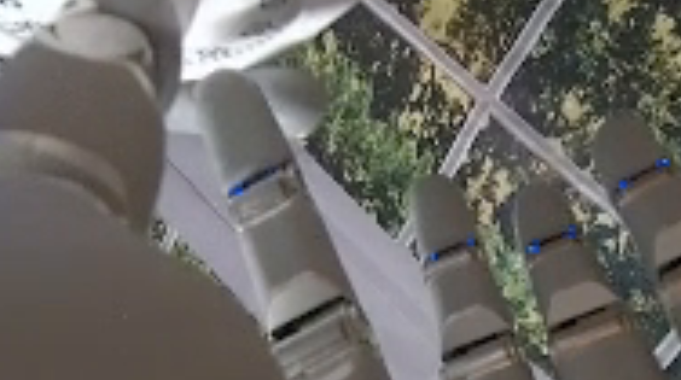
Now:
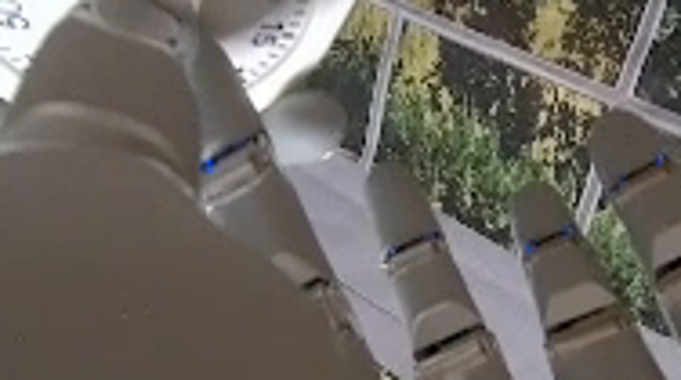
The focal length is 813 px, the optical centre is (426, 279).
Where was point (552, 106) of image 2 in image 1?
[426, 84]
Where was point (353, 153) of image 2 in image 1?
hidden
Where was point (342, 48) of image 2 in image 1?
out of view
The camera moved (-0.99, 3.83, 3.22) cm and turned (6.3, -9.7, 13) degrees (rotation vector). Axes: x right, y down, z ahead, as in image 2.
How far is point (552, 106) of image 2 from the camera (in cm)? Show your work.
In image 1: (426, 84)
Lens distortion: small, but non-square pixels can throw off triangulation
Estimated depth ≈ 58.8 cm
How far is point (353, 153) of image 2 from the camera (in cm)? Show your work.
In image 1: hidden, so can't triangulate
Estimated depth ≈ 70.8 cm
